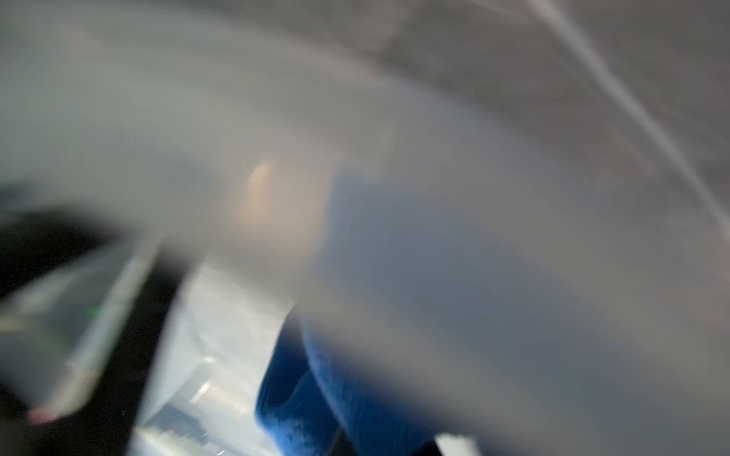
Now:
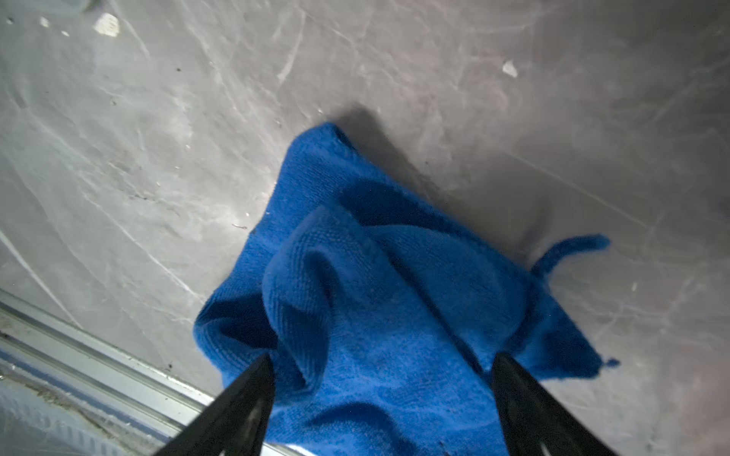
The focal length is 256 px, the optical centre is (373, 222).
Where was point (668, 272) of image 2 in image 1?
out of view
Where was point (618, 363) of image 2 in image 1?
out of view
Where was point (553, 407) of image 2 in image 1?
on the gripper
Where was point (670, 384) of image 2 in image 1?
out of view
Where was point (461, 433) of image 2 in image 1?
out of view
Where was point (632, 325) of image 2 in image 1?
out of view
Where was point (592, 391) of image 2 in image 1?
out of view
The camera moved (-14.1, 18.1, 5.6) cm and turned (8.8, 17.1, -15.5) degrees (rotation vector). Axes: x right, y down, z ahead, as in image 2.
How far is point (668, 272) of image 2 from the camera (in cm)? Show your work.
Same point in image 1: out of view, so can't triangulate
Depth ≈ 10.3 cm
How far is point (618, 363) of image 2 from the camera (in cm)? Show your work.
Same point in image 1: out of view, so can't triangulate
Depth ≈ 11.8 cm
